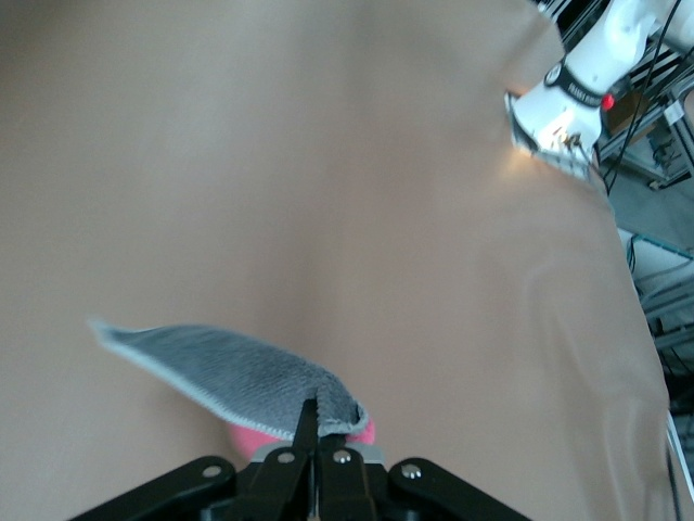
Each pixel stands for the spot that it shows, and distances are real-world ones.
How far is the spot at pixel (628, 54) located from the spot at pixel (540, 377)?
664 mm

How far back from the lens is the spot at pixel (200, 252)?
498 mm

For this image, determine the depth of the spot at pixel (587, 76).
861 mm

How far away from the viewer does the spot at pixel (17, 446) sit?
355 mm

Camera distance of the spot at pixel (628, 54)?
816 mm

